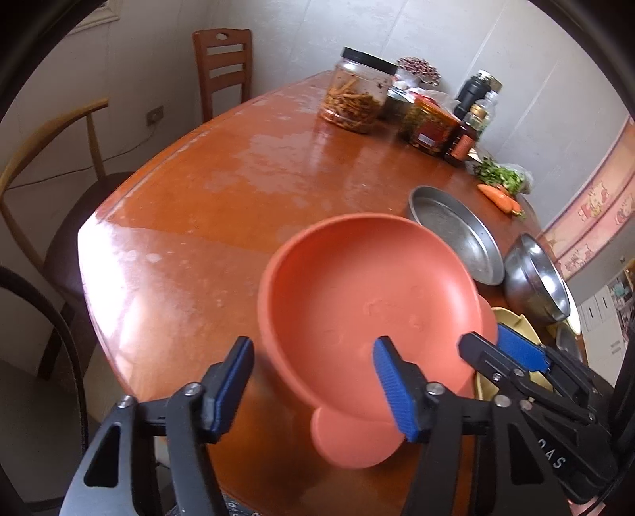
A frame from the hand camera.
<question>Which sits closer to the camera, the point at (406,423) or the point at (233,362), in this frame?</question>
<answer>The point at (406,423)</answer>
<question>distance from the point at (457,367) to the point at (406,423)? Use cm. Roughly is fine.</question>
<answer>9 centimetres</answer>
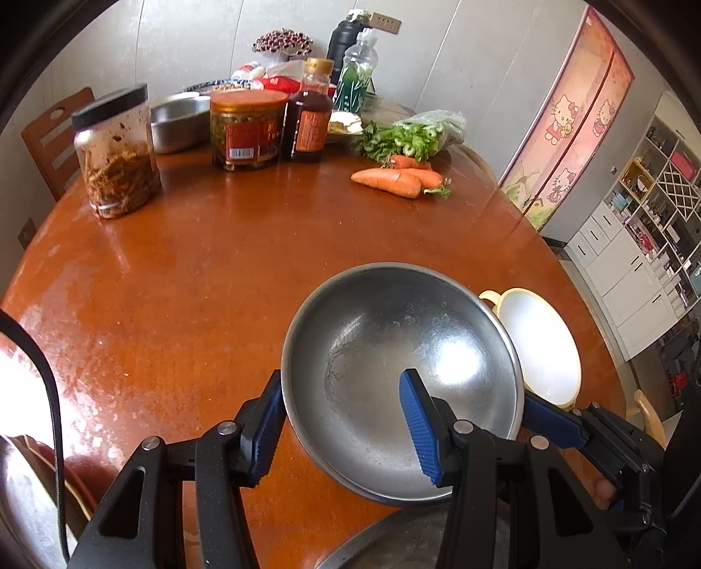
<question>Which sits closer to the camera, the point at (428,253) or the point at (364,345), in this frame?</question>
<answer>The point at (364,345)</answer>
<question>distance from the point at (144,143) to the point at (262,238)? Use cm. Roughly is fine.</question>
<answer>18 centimetres</answer>
